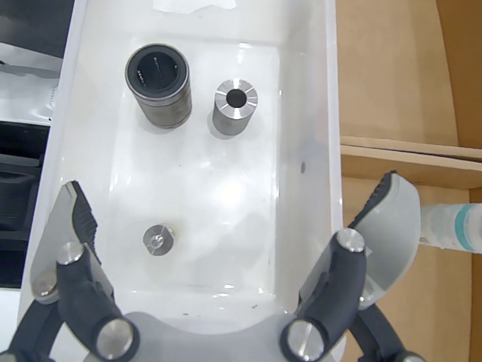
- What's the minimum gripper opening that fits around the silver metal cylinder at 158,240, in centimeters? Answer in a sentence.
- The real width of the silver metal cylinder at 158,240 is roughly 2.4 cm.
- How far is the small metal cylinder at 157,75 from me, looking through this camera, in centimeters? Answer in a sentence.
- From where the picture was taken, the small metal cylinder at 157,75 is about 23.4 cm away.
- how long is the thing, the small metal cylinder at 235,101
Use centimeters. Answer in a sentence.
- The real-world length of the small metal cylinder at 235,101 comes to approximately 5.5 cm.
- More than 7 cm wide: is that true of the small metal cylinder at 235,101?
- No.
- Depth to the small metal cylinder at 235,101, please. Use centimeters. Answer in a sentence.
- Looking through the camera, the small metal cylinder at 235,101 is about 23.4 cm away.
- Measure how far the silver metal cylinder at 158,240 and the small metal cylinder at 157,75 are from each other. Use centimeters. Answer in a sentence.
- The silver metal cylinder at 158,240 and the small metal cylinder at 157,75 are 14.7 cm apart.
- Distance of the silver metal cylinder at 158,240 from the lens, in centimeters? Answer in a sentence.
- From the lens, the silver metal cylinder at 158,240 is about 20.3 cm away.
